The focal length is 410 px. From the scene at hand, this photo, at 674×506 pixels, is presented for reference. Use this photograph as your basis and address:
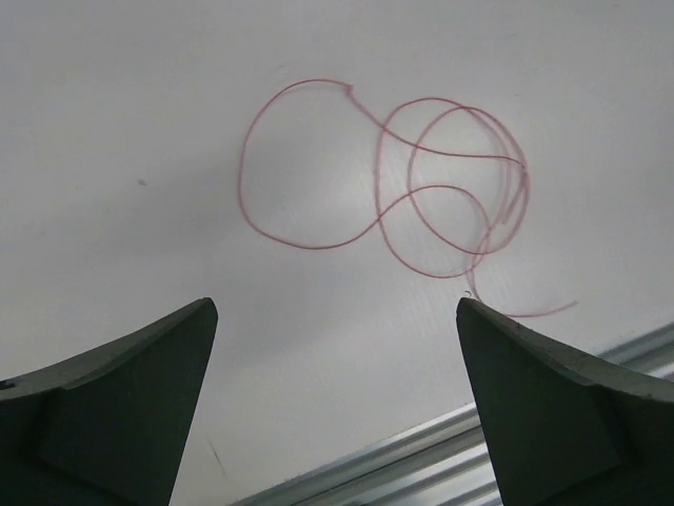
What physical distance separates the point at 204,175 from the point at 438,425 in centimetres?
28.2

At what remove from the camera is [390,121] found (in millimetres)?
308

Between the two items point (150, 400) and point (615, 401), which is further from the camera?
point (150, 400)

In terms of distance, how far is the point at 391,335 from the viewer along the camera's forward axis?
0.338 metres

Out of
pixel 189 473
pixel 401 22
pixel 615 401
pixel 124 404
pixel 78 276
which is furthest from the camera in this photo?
pixel 189 473

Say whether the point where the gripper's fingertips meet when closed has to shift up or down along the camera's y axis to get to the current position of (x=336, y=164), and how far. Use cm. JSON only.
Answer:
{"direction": "up", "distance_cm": 9.3}

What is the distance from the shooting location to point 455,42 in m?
0.299

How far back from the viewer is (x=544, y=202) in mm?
324

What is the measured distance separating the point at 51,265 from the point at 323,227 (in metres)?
0.208

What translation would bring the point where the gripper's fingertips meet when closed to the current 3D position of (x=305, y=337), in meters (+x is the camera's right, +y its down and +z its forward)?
(-0.014, 0.041, 0.185)

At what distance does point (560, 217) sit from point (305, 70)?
0.230 m

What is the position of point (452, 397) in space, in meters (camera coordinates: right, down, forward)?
(0.109, 0.113, 0.351)

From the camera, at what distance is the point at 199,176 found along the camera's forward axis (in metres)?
0.309

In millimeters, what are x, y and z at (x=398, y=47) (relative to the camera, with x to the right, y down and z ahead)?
(54, -159, 299)

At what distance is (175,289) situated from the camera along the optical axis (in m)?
0.323

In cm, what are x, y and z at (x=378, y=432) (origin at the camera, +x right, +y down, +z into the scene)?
(4.6, 14.3, 35.4)

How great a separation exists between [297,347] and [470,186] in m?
0.187

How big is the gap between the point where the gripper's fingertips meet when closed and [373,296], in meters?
0.186

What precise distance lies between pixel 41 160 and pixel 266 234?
0.560ft

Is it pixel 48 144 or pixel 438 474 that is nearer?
pixel 48 144

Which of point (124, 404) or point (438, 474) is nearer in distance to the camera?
point (124, 404)

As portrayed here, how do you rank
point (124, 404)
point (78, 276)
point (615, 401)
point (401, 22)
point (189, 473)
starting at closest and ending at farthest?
point (615, 401)
point (124, 404)
point (401, 22)
point (78, 276)
point (189, 473)

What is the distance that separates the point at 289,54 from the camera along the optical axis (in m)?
0.297

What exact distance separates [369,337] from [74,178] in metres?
0.254

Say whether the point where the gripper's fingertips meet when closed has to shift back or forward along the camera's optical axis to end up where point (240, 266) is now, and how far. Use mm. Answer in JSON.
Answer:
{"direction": "forward", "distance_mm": 173}

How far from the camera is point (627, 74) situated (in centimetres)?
30.8

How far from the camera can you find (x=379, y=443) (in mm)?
356
